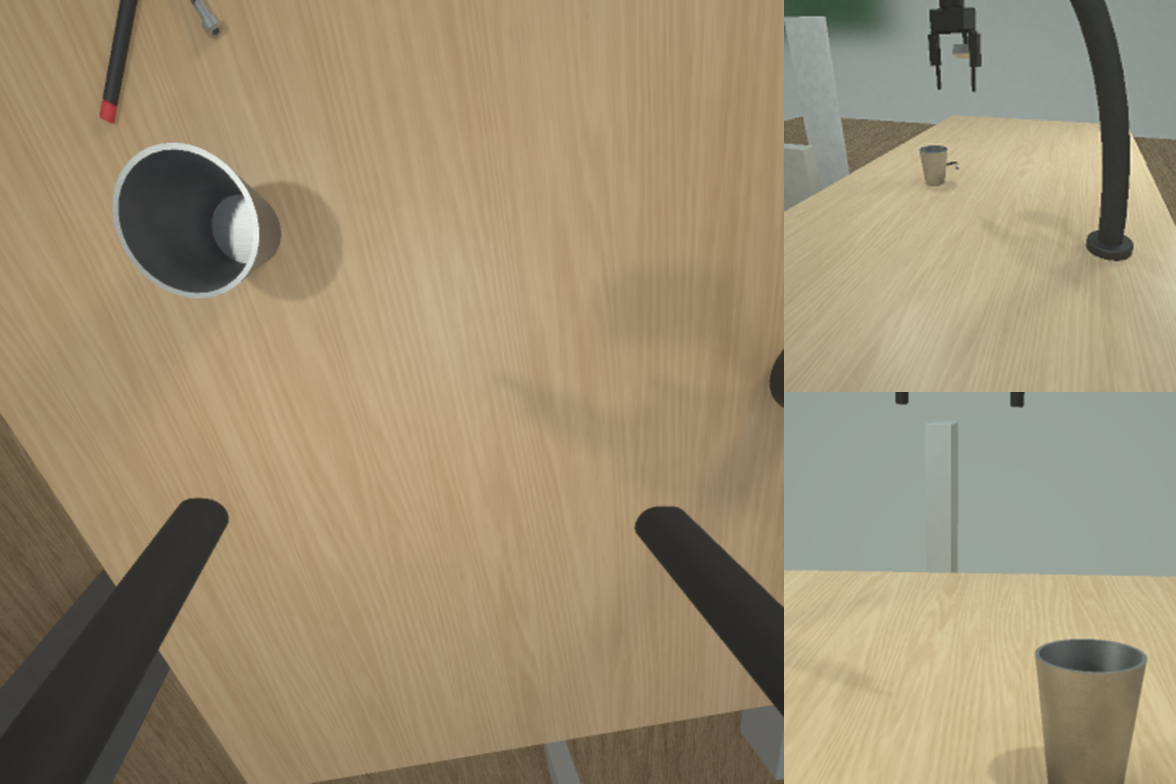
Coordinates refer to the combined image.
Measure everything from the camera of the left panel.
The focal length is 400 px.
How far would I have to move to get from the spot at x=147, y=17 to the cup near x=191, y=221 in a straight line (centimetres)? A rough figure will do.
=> 13
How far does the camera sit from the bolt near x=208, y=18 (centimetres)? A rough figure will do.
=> 26
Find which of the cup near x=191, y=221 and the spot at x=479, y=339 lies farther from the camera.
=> spot at x=479, y=339
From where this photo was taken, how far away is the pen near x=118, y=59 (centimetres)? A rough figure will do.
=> 27
